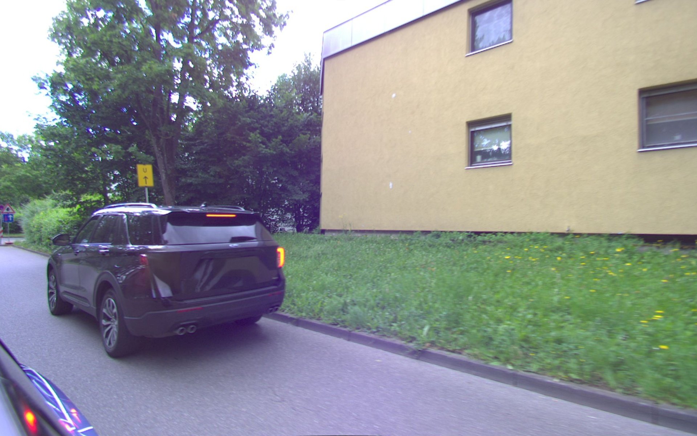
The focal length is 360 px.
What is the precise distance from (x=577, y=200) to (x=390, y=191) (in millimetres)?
4446

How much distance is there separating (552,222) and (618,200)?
3.80 ft

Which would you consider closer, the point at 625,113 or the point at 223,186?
the point at 625,113

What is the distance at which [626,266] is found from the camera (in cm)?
521

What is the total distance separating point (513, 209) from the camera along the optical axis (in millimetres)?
7999

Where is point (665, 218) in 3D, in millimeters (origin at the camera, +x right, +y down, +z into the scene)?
(5628, 27, 6328)

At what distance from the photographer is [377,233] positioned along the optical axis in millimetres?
10563

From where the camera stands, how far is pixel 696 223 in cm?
608

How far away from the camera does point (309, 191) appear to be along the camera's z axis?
15042 millimetres

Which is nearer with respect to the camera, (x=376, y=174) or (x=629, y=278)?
(x=629, y=278)

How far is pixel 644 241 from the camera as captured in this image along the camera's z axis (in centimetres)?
651

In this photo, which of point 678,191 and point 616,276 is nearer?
point 616,276

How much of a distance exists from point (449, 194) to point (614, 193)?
3.28 meters

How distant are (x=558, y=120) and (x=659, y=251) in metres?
3.06

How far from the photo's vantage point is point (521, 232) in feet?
26.1

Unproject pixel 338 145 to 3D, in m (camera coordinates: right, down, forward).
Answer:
(-0.14, -2.22, 11.57)

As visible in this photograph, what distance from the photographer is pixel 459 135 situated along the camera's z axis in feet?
29.1

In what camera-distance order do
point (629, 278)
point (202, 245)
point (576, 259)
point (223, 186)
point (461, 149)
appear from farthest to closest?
point (223, 186), point (461, 149), point (576, 259), point (629, 278), point (202, 245)

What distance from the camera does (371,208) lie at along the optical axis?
34.9 feet

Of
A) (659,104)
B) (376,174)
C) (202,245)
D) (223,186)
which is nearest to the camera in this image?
(202,245)

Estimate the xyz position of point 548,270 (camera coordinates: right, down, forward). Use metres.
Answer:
(3.21, 0.81, 5.65)

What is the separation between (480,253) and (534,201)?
7.00 ft

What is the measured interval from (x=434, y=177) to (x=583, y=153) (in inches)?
127
